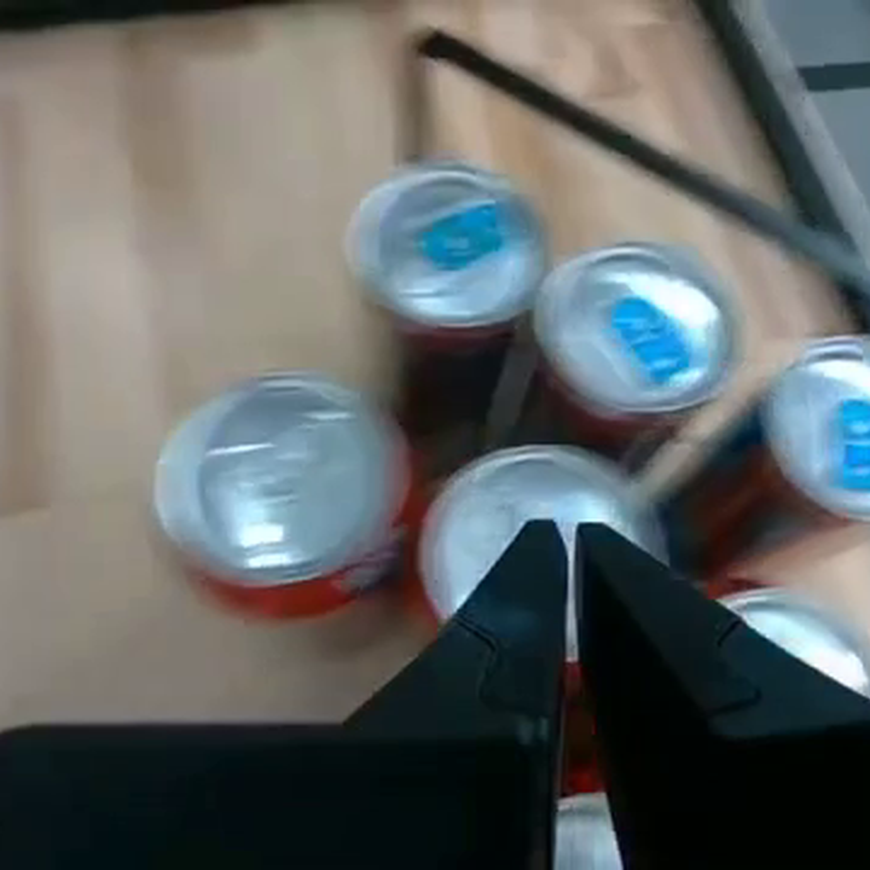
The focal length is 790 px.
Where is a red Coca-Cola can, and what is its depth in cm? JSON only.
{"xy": [636, 312], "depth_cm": 20.5}
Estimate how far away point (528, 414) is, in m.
0.227
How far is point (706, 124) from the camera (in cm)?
47.2
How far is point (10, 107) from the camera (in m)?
0.412
